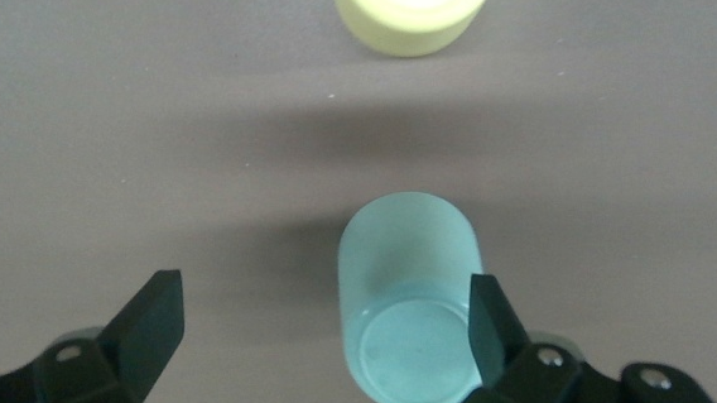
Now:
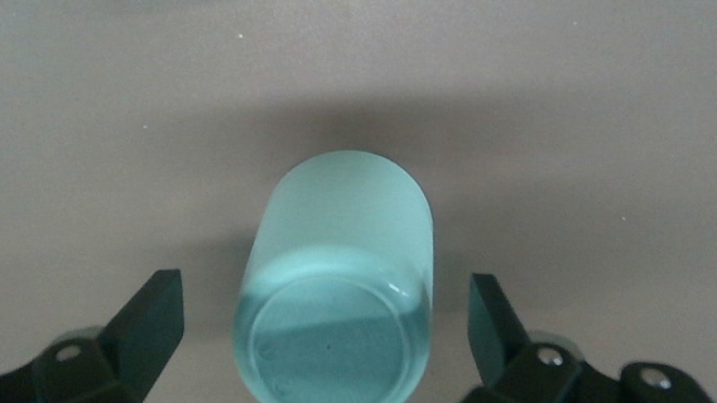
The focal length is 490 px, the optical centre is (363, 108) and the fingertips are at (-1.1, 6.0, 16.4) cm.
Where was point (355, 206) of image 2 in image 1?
[425, 239]
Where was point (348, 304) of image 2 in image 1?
[432, 318]
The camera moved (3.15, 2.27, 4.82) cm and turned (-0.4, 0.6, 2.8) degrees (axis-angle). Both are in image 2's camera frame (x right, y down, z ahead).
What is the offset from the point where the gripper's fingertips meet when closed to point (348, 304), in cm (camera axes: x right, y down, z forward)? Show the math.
In image 1: (432, 318)
Lens distortion: small
With the camera's turn undone = (432, 318) rotated by (0.4, -0.6, -2.8) degrees = (437, 310)
Parallax in x = 437 − 348 = 89 px
Pixels from centre = 437 − 363 = 74 px
Depth = (focal length × move right − pixels from centre × move ahead) / parallax = (490 × 3.15 − 74 × 4.82) / 89 = (1543.5 − 356.68) / 89 = 1186.82 / 89 = 13.3 cm
Right of the camera = (x − centre x) × depth / focal length = (348 − 363) × 13.3 / 490 = -0.4 cm
Down from the camera = (y − centre y) × depth / focal length = (304 − 108) × 13.3 / 490 = 5.3 cm
Offset = (right, down, depth) − fingertips = (-0.4, 5.3, 13.3) − (-1.1, 6.0, 16.4) = (0.7, -0.7, -3.1) cm
Between the fingers? maybe
